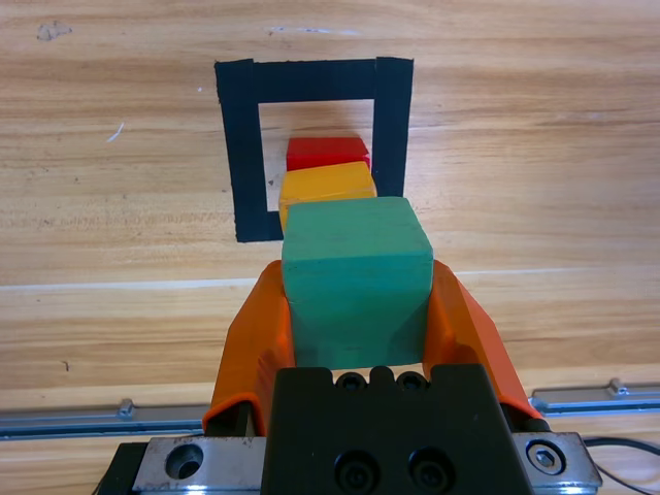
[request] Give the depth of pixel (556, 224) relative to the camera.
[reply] 25.7 centimeters
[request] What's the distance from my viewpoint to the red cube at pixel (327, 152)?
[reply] 19.7 centimeters
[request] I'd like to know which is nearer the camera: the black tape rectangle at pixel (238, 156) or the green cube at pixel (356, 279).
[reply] The green cube
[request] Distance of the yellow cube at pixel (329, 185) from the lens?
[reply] 16.7 centimeters
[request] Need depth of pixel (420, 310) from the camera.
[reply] 11.6 centimeters
